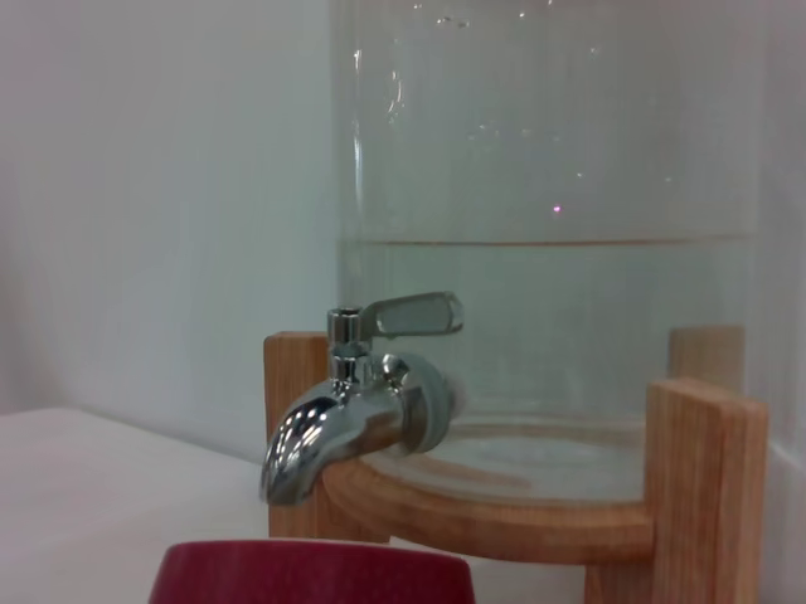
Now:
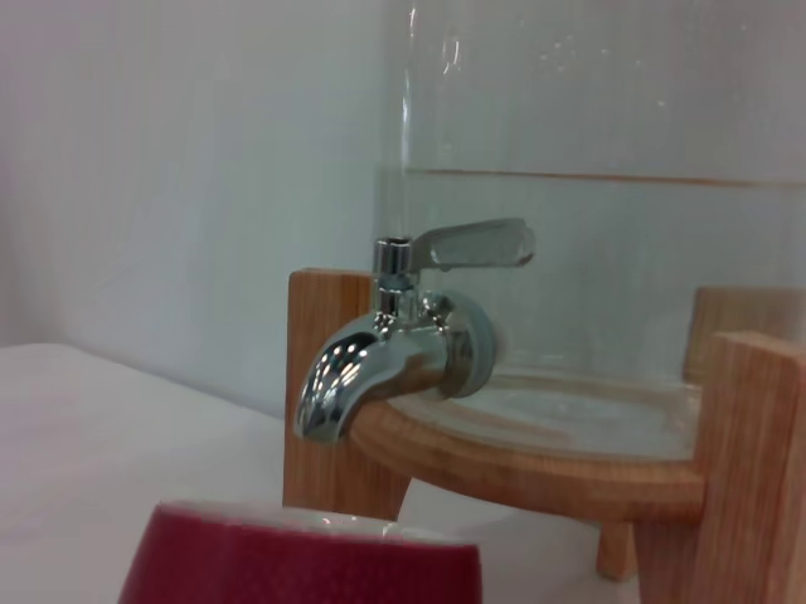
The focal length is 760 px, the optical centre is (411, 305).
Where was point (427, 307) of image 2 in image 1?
[385, 370]
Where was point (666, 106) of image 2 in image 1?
[590, 173]
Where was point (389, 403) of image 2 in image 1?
[360, 460]
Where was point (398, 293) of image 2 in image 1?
[352, 360]
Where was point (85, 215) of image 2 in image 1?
[82, 280]
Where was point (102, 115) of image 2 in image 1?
[94, 183]
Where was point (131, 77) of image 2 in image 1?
[120, 146]
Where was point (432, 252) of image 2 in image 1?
[378, 322]
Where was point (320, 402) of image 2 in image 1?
[283, 465]
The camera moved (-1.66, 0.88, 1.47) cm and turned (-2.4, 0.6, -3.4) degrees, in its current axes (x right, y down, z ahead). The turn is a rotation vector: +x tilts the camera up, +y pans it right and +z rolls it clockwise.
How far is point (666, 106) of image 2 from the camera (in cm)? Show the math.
Match in image 1: (590, 173)
Lens distortion: small
With the camera's turn undone = (590, 173) rotated by (2.4, -0.6, 3.4) degrees = (591, 151)
Disparity in x = 591 - 666 = -75 px
Pixels from centre = 591 - 411 = 180 px
Depth = (focal length * move right - pixels from centre * move ahead) / disparity = (760 * (-1.66) - 180 * 1.47) / (-75) = (-1261.6 - 264.6) / (-75) = -1526.2 / (-75) = 20.3 cm
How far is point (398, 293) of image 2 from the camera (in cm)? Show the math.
Match in image 1: (352, 360)
Lens distortion: small
With the camera's turn undone = (352, 360) rotated by (2.4, -0.6, 3.4) degrees = (342, 324)
Disparity in x = 342 - 398 = -56 px
Pixels from centre = 342 - 411 = -69 px
Depth = (focal length * move right - pixels from centre * move ahead) / disparity = (760 * (-1.66) - (-69) * 1.47) / (-56) = (-1261.6 - (-101.43)) / (-56) = -1160.17 / (-56) = 20.7 cm
